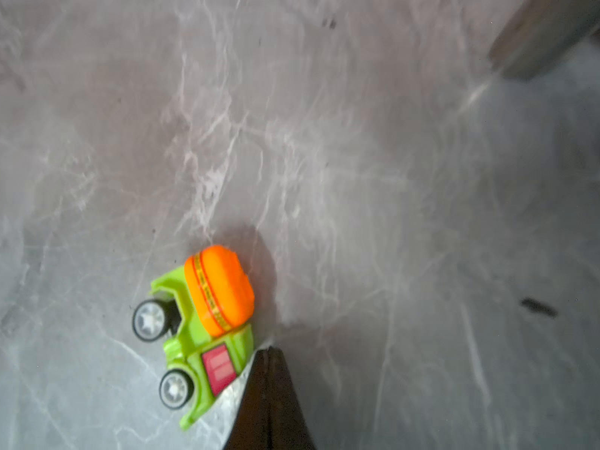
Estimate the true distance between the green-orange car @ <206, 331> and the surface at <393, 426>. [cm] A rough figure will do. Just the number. 8
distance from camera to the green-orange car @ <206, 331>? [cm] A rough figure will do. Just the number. 8
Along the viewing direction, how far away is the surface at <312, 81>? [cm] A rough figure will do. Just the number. 12
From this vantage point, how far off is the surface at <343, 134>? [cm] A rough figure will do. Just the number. 11
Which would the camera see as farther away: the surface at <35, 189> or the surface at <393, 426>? surface at <35, 189>
